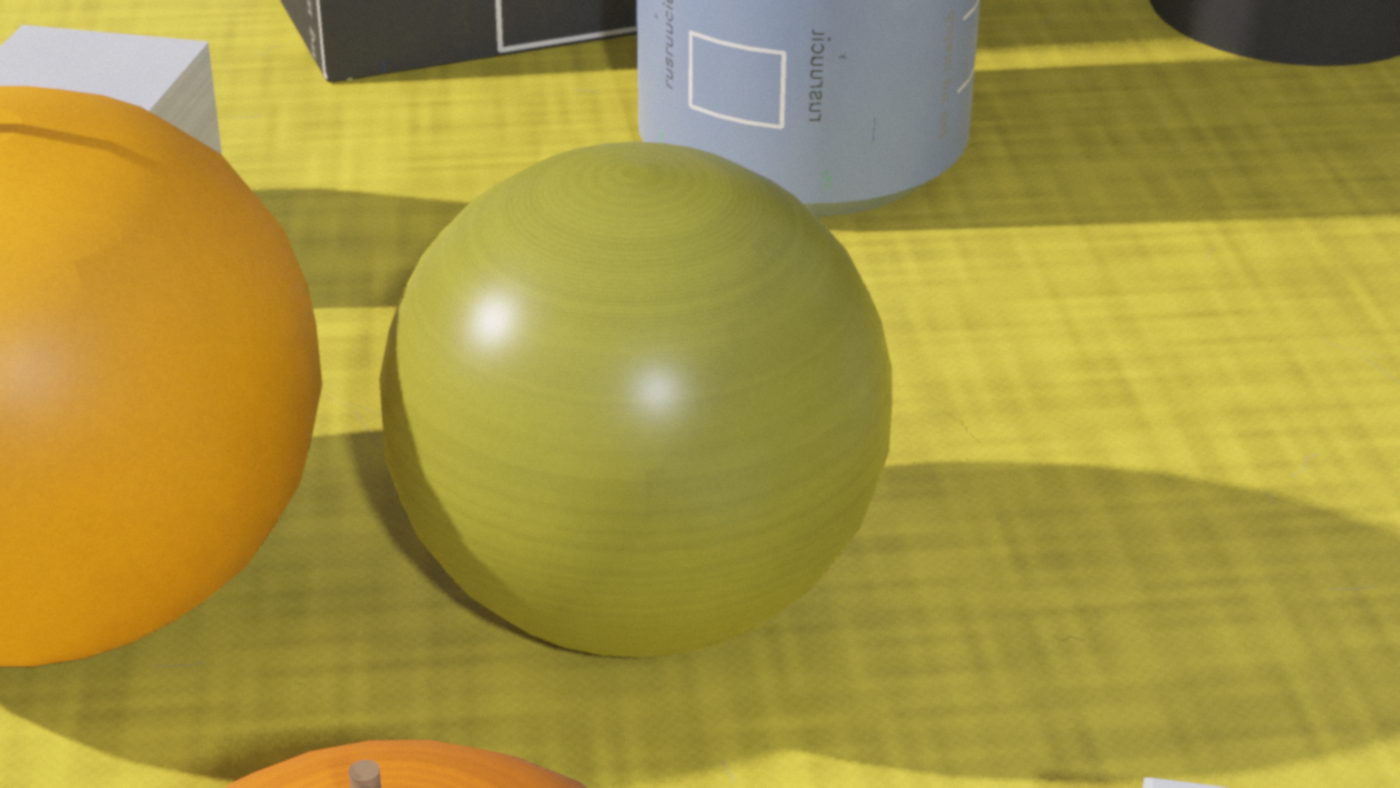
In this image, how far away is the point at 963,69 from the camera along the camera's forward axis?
40.2cm

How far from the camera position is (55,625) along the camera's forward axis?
0.277m

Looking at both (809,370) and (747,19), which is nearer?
(809,370)

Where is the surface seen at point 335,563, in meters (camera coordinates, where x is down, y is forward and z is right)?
(0.024, 0.322, -0.052)

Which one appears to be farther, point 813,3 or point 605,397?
point 813,3

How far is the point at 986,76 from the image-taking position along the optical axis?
45.5 centimetres

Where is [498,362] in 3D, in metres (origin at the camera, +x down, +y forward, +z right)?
(-0.004, 0.268, -0.024)

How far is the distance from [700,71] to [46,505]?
16.3cm

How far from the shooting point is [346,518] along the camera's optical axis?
0.331m

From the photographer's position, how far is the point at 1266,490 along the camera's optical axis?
0.339m

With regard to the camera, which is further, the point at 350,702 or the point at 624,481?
the point at 350,702

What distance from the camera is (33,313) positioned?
0.262m

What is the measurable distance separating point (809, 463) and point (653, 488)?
0.066ft

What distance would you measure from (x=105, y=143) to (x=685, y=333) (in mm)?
76

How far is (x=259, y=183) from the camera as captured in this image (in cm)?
41.6

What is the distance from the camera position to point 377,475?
0.340 meters

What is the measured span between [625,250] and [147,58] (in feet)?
0.477

